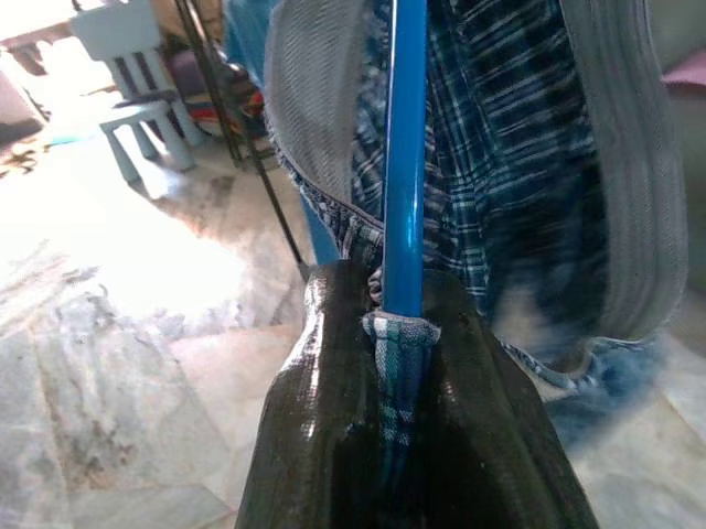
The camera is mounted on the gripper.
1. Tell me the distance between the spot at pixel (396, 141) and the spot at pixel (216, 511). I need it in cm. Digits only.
90.8
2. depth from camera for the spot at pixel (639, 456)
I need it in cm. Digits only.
76.8
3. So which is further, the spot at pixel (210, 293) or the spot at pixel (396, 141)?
spot at pixel (210, 293)
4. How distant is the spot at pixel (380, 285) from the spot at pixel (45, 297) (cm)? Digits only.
162.0
